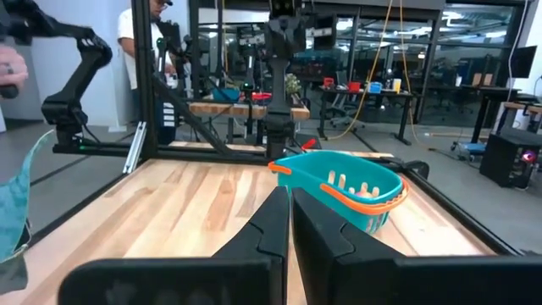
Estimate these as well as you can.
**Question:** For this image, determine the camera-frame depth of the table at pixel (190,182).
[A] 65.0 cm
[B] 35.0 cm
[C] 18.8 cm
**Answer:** A

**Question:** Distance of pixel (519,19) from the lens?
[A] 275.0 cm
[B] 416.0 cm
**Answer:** B

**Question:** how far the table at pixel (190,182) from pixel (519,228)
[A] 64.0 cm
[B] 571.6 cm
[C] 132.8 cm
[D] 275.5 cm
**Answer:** D

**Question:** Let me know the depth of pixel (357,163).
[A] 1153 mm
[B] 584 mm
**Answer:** B

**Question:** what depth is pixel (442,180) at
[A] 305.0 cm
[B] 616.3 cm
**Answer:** A

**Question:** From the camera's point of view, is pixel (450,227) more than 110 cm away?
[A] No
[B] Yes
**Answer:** A

